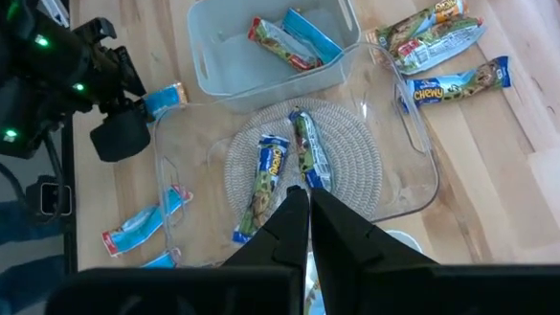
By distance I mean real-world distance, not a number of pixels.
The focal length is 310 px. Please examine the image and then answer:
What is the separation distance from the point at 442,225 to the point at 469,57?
21.5cm

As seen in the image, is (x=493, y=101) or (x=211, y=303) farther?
(x=493, y=101)

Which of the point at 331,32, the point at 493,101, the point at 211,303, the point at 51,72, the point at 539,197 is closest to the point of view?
the point at 211,303

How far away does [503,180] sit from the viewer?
1.144 feet

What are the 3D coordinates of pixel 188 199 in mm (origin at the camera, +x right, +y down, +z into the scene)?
(-118, 54, 404)

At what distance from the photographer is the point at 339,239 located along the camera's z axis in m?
0.072

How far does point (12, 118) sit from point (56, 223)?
22.5 centimetres

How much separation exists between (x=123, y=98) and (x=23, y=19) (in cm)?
12.8

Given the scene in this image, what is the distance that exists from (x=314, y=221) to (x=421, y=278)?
53 millimetres

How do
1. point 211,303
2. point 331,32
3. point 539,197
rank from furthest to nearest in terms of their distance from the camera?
point 331,32, point 539,197, point 211,303

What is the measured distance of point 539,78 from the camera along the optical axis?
36.6 cm

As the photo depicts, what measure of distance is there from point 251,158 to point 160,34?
0.869ft

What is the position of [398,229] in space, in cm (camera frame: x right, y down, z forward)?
(13.7, 8.3, 35.9)

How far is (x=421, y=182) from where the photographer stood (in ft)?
1.201

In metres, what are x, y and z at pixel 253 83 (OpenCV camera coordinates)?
(-0.037, -0.103, 0.435)

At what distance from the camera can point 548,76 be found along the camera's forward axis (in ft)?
1.195

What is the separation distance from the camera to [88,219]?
0.441 m

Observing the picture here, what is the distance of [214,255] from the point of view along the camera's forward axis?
39.5cm

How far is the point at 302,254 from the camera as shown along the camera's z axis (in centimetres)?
6.4

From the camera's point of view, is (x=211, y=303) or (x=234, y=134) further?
(x=234, y=134)

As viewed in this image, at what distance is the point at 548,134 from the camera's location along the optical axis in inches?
13.77

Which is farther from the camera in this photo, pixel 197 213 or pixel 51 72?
pixel 197 213

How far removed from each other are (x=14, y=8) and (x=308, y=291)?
1.207ft
